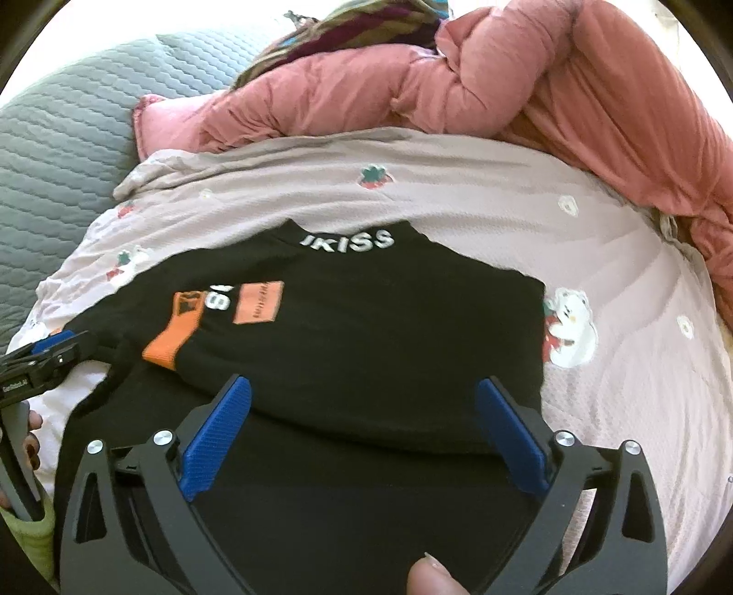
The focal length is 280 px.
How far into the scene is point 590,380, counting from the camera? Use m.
0.166 meters
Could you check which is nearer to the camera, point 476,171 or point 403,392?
point 403,392
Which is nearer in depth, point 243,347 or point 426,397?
point 426,397
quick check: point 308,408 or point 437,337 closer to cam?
point 308,408
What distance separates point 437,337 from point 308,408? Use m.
0.106 meters
